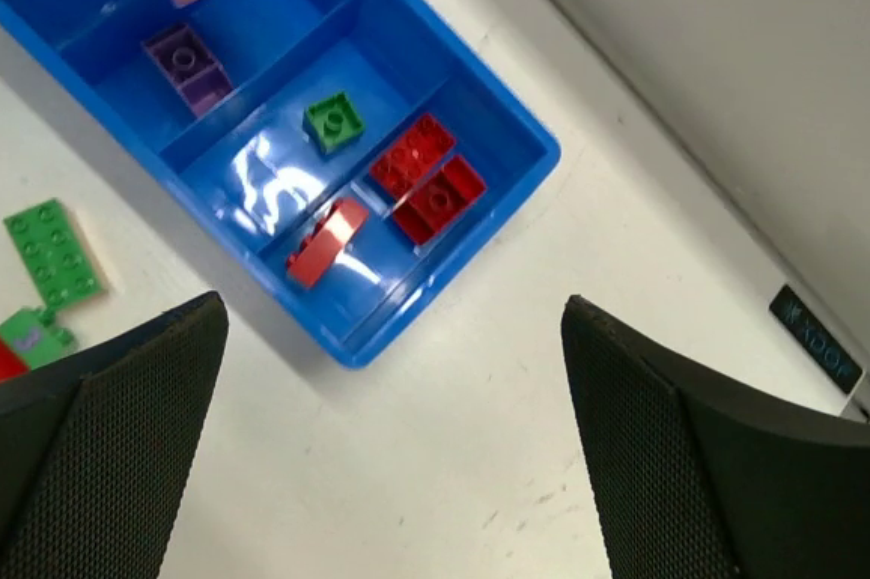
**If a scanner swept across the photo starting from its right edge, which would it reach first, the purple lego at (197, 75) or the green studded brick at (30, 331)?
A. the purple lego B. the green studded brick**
A

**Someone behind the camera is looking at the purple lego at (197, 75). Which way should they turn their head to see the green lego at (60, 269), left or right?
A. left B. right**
A

